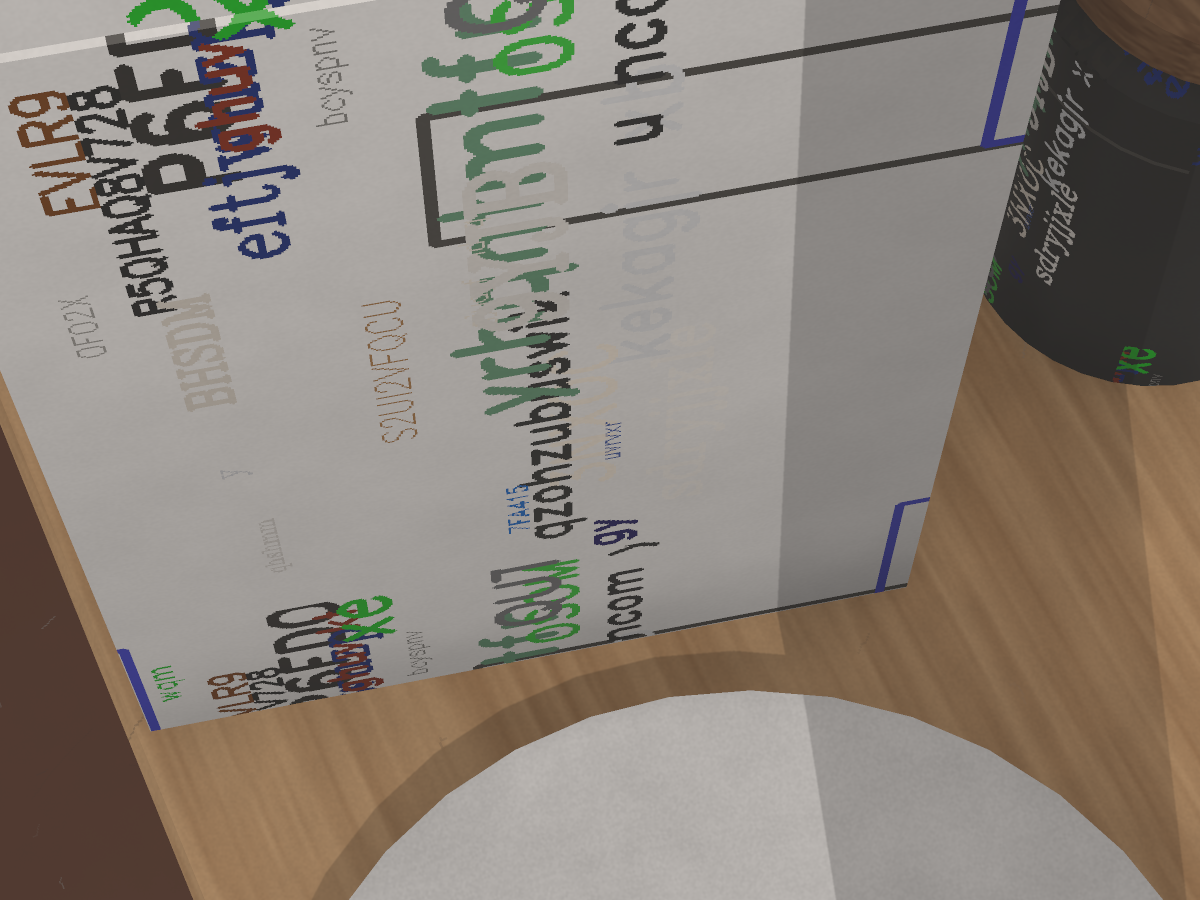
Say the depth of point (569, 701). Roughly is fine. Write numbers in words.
fifty-three centimetres
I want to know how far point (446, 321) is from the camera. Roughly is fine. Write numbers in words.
forty-one centimetres
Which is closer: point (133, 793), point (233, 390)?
point (233, 390)
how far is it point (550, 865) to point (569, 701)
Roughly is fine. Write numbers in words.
four centimetres
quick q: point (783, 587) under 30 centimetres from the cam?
no
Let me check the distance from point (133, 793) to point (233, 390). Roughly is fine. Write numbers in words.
eighty centimetres
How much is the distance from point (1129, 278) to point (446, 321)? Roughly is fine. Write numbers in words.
seventeen centimetres
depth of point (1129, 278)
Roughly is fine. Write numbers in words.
fifty-two centimetres
